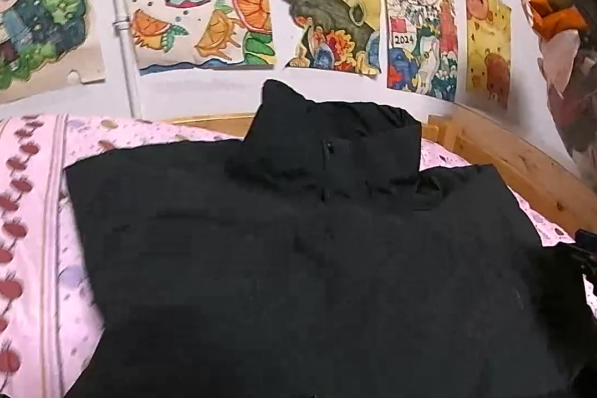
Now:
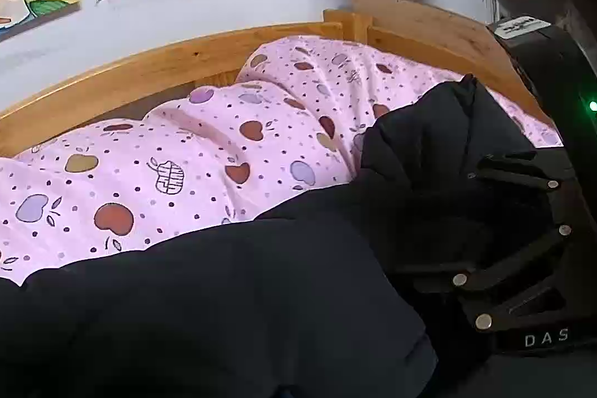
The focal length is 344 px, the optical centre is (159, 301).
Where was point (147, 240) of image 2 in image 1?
hidden
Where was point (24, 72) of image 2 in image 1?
[229, 95]
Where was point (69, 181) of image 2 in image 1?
hidden
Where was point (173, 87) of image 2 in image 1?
hidden
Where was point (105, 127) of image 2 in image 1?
hidden
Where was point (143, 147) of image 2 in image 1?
hidden
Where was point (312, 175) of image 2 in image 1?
hidden
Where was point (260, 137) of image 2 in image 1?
hidden
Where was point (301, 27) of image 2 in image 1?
hidden
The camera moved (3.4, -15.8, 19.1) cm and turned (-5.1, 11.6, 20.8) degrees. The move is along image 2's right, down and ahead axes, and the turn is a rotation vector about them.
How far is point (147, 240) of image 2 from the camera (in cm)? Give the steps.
In image 1: hidden, so can't triangulate
Depth ≈ 15.5 cm
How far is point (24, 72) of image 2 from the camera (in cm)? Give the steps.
In image 1: (229, 95)
Lens distortion: too large to triangulate
Depth ≈ 32.1 cm
